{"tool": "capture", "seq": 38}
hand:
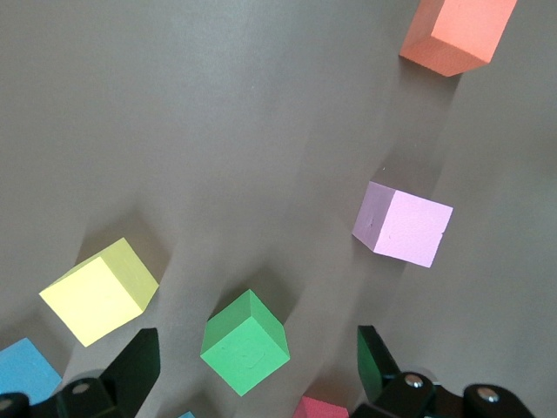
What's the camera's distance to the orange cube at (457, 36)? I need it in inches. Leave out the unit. 11.0
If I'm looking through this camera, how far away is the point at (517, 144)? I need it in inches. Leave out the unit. 14.5
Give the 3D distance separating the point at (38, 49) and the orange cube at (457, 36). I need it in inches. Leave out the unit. 14.3
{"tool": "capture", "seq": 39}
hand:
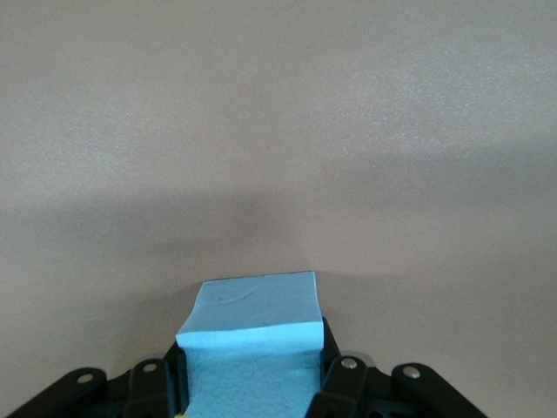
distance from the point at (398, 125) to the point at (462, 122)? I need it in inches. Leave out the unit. 1.3
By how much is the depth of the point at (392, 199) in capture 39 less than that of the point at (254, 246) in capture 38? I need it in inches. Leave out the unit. 7.1
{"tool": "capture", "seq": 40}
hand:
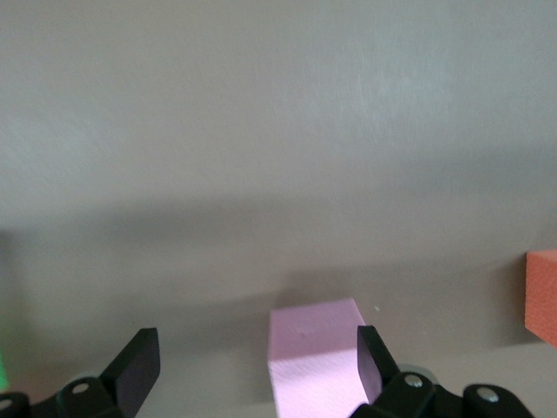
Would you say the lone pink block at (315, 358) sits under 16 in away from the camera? Yes.
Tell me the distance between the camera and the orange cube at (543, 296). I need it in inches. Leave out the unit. 8.8
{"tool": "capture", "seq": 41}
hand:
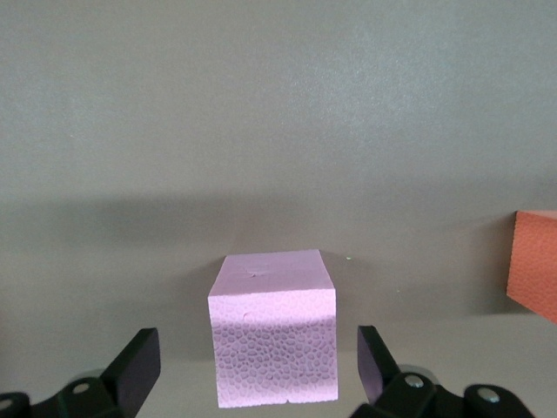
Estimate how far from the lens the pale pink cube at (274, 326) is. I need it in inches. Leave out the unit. 6.2
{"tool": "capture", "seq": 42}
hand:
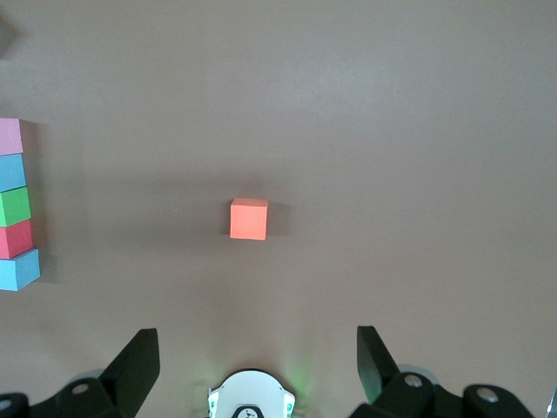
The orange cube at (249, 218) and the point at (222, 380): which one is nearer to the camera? orange cube at (249, 218)
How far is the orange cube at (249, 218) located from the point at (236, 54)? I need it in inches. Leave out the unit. 11.0
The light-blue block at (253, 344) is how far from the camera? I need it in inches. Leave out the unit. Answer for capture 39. 4.9
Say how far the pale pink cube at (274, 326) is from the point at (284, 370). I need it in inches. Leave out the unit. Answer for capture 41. 0.9
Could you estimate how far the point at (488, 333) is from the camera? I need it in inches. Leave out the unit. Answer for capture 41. 9.0
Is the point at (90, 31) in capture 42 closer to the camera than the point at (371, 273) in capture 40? No.
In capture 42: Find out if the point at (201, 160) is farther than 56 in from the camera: No.
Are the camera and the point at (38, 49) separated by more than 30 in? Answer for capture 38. No.
